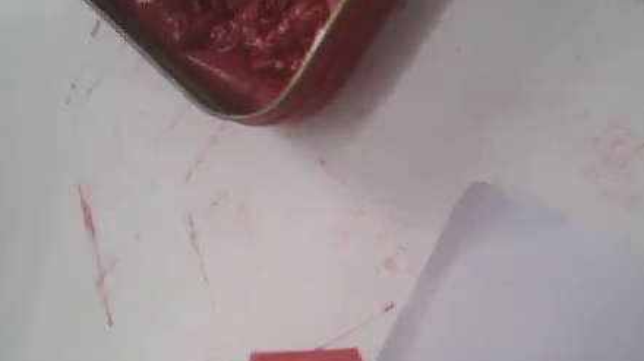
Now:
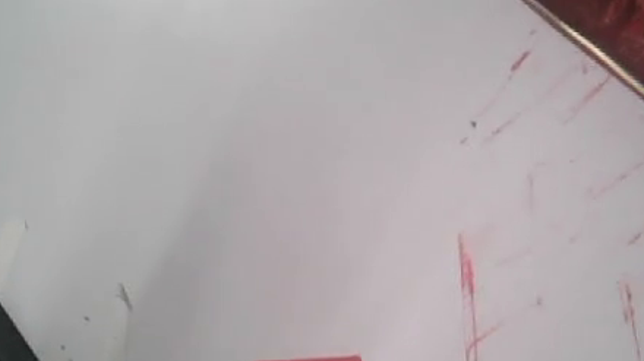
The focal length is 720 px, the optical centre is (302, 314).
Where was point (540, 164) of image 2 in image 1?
[122, 118]
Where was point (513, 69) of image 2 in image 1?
[91, 36]
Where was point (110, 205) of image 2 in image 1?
out of view
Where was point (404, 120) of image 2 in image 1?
[25, 86]
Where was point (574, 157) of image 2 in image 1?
[142, 109]
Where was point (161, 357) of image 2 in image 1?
out of view
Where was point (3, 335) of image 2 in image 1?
out of view
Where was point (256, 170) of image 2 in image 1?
out of view
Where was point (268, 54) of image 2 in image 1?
out of view
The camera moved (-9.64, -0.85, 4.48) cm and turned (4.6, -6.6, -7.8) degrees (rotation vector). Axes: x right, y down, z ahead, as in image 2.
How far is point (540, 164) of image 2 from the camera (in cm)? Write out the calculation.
Match in image 1: (122, 118)
Lens distortion: small
Corrected for the turn = (122, 118) rotated by (-4.6, 6.6, 7.8) degrees = (233, 166)
Disparity in x = 233 − 540 = -307 px
Pixels from centre = 233 − 302 = -69 px
Depth = (focal length × move right − pixels from centre × move ahead) ÷ disparity = (720 × (-9.64) − (-69) × 4.48) ÷ (-307) = (-6940.8 − (-309.12)) ÷ (-307) = -6631.68 ÷ (-307) = 21.6 cm
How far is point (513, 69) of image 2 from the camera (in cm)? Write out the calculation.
Match in image 1: (91, 36)
Lens distortion: small
Corrected for the turn = (91, 36) rotated by (-4.6, 6.6, 7.8) degrees = (216, 87)
Disparity in x = 216 − 513 = -297 px
Pixels from centre = 216 − 302 = -86 px
Depth = (focal length × move right − pixels from centre × move ahead) ÷ disparity = (720 × (-9.64) − (-86) × 4.48) ÷ (-297) = (-6940.8 − (-385.28)) ÷ (-297) = -6555.52 ÷ (-297) = 22.1 cm
